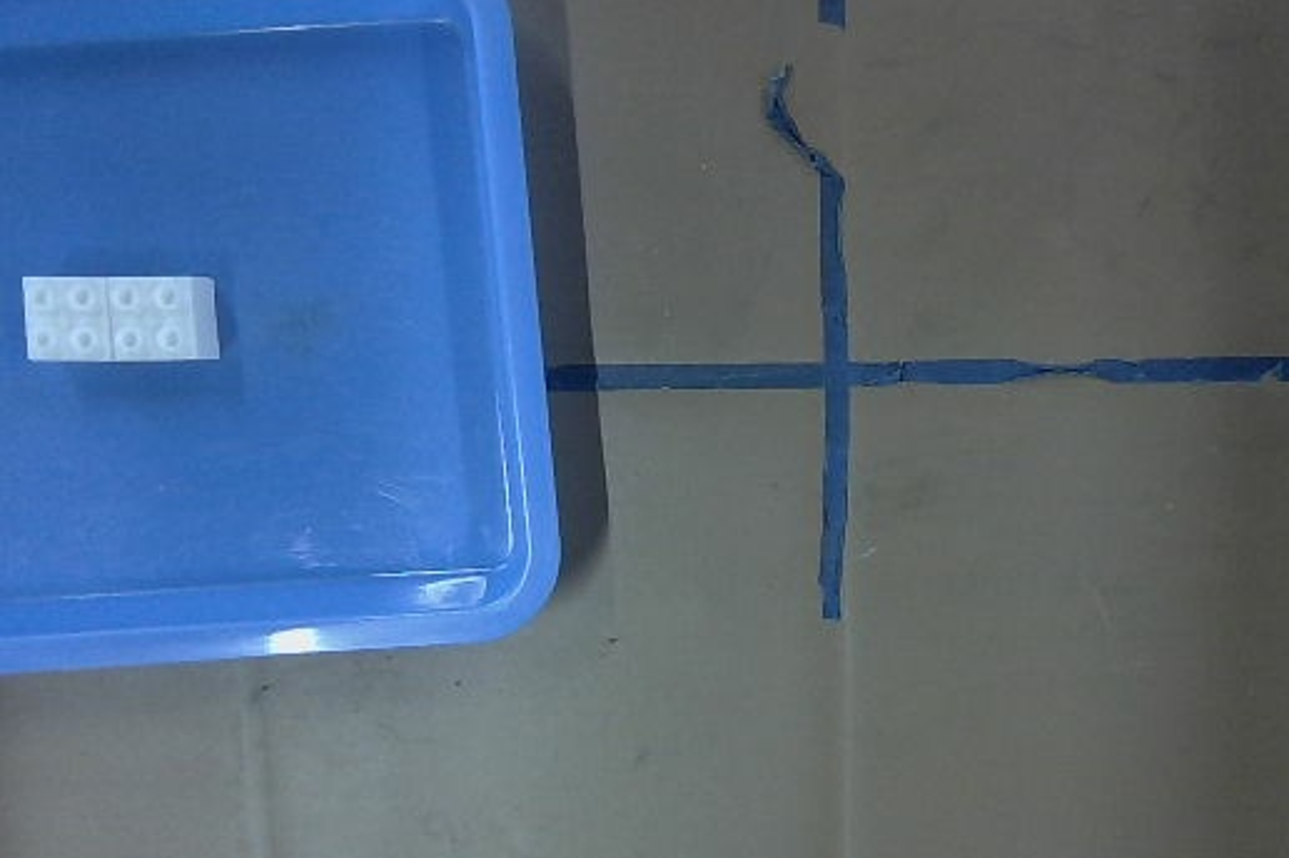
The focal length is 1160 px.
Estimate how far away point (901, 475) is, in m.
0.475
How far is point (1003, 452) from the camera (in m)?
0.474
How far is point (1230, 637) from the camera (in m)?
0.486
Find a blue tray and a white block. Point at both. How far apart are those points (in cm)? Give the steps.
Blue tray: pixel (280, 115), depth: about 45.1 cm
White block: pixel (63, 305), depth: about 44.2 cm
Offset in the image plane: about 10.9 cm
Depth offset = 45.1 - 44.2 = 0.9 cm
Distance = sqrt(offset in the image plane^2 + depth offset^2) = sqrt(10.9^2 + 0.9^2) = 10.9 cm
